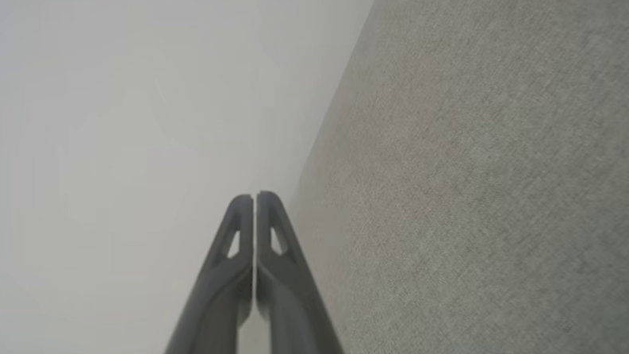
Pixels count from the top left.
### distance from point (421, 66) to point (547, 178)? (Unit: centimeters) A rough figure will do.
12

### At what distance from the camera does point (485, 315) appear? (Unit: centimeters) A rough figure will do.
19

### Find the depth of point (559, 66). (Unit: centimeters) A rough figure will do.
17

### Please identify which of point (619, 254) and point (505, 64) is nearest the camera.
point (619, 254)

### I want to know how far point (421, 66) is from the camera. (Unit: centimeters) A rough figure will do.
27

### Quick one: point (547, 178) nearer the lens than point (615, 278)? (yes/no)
no

